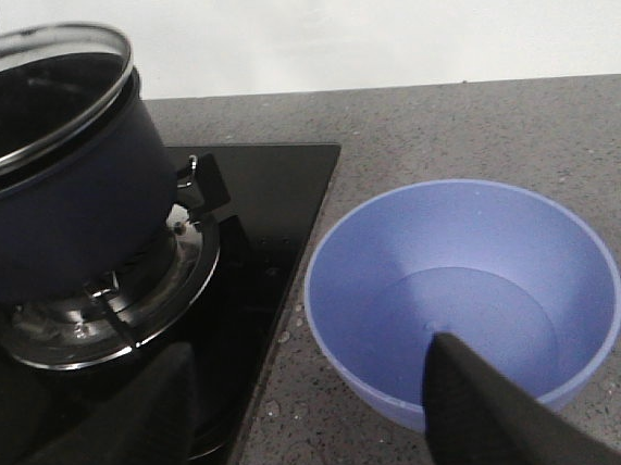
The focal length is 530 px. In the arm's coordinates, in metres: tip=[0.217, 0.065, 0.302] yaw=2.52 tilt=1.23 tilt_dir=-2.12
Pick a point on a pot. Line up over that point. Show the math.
Pot: at (66, 172)
Going straight down, the gripper lands: below the image
Offset right in the image ≈ -0.132 m
Offset up in the image ≈ 0.165 m
Image right, in the arm's axes = (cos(yaw), sin(yaw)) = (cos(2.52), sin(2.52)) = (-0.813, 0.582)
Image up, in the arm's axes = (-sin(yaw), cos(yaw)) = (-0.582, -0.813)
Move = offset right × image right + offset up × image up = -0.132 × (-0.813, 0.582) + 0.165 × (-0.582, -0.813) = (0.011, -0.211) m
Goal = tip + move = (0.217, 0.065) + (0.011, -0.211) = (0.228, -0.146) m
Length of the move = √(0.011² + (-0.211)²) = 0.211 m
Already lined up (within 0.02 m)? 0.211 ≥ 0.02, so no
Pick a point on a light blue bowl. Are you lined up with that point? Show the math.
Light blue bowl: at (485, 262)
Going straight down, the gripper lands: below the image
Offset right in the image ≈ 0.079 m
Offset up in the image ≈ 0.165 m
Image right, in the arm's axes = (cos(yaw), sin(yaw)) = (cos(2.52), sin(2.52)) = (-0.813, 0.582)
Image up, in the arm's axes = (-sin(yaw), cos(yaw)) = (-0.582, -0.813)
Move = offset right × image right + offset up × image up = 0.079 × (-0.813, 0.582) + 0.165 × (-0.582, -0.813) = (-0.160, -0.088) m
Goal = tip + move = (0.217, 0.065) + (-0.160, -0.088) = (0.057, -0.023) m
Length of the move = √((-0.160)² + (-0.088)²) = 0.183 m
Lined up (within 0.02 m)? 0.183 ≥ 0.02, so no
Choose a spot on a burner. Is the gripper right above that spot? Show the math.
Burner: at (96, 325)
Going straight down, the gripper lands: below the image
Offset right in the image ≈ -0.183 m
Offset up in the image ≈ 0.173 m
Image right, in the arm's axes = (cos(yaw), sin(yaw)) = (cos(2.52), sin(2.52)) = (-0.813, 0.582)
Image up, in the arm's axes = (-sin(yaw), cos(yaw)) = (-0.582, -0.813)
Move = offset right × image right + offset up × image up = -0.183 × (-0.813, 0.582) + 0.173 × (-0.582, -0.813) = (0.048, -0.247) m
Goal = tip + move = (0.217, 0.065) + (0.048, -0.247) = (0.265, -0.182) m
Length of the move = √(0.048² + (-0.247)²) = 0.252 m
Lined up (within 0.02 m)? 0.252 ≥ 0.02, so no
